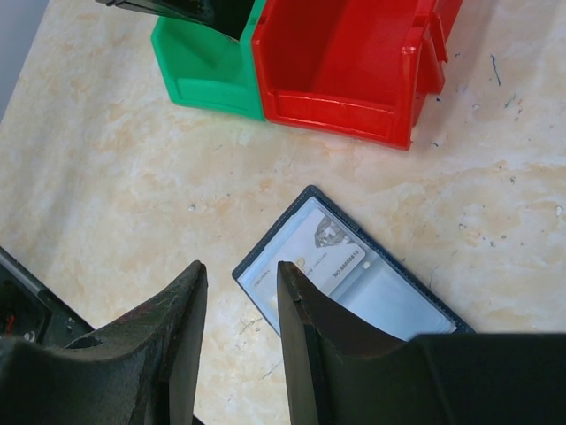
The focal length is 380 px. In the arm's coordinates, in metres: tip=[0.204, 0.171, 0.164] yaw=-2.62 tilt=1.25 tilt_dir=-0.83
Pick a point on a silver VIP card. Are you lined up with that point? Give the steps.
Silver VIP card: at (317, 239)
Going straight down, the gripper lands at: (361, 301)
Gap right in the image ≈ -0.026 m
Gap up in the image ≈ 0.047 m
Image right, in the arm's axes = (cos(yaw), sin(yaw)) = (cos(-2.62), sin(-2.62)) = (-0.867, -0.498)
Image up, in the arm's axes = (-sin(yaw), cos(yaw)) = (0.498, -0.867)
Move = gap right · image right + gap up · image up = -0.026 · (-0.867, -0.498) + 0.047 · (0.498, -0.867) = (0.046, -0.028) m
New position = tip + move = (0.204, 0.171) + (0.046, -0.028) = (0.250, 0.143) m
Distance to move = √(0.046² + (-0.028)²) = 0.054 m
Lined up (within 0.02 m)? 0.054 ≥ 0.02, so no
